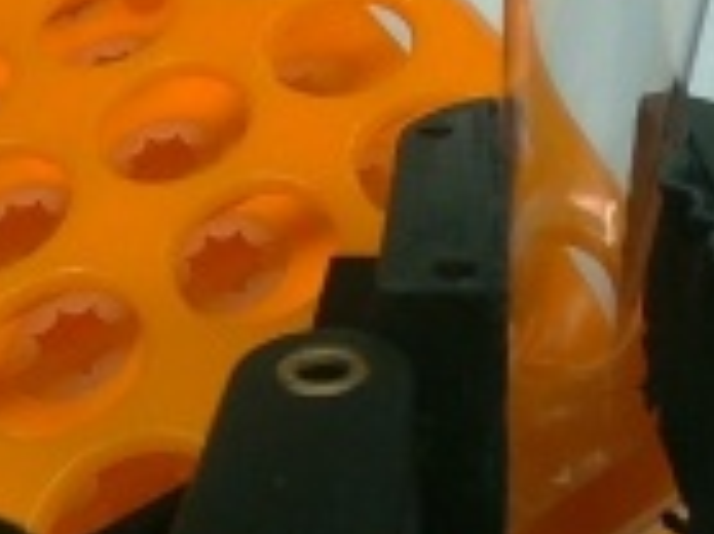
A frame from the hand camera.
Depth of the test tube seen at 618,59 from the viewer?
[A] 0.8 in
[B] 1.4 in
[C] 2.6 in
[D] 4.8 in
C
Does the gap between the lens and the point at 634,223 exceed 7 in?
[A] Yes
[B] No
B
whats closer to the camera the point at 470,459 or the point at 357,197
[A] the point at 470,459
[B] the point at 357,197
A
Camera-to-point at 362,341 range?
[A] 1.4 in
[B] 2.9 in
[C] 0.6 in
B
For this photo, is the point at 136,372 or the point at 74,74 closer to the camera?
[A] the point at 74,74
[B] the point at 136,372
B
Please determine how far apart the point at 470,459 and the test tube seen at 618,59 are.
[A] 2.4 in
[B] 1.2 in
[C] 1.7 in
[D] 3.4 in
B
What's the distance from my viewpoint to the point at 613,218?
[A] 3.1 in
[B] 14.6 in
[C] 1.4 in
[D] 6.7 in
A
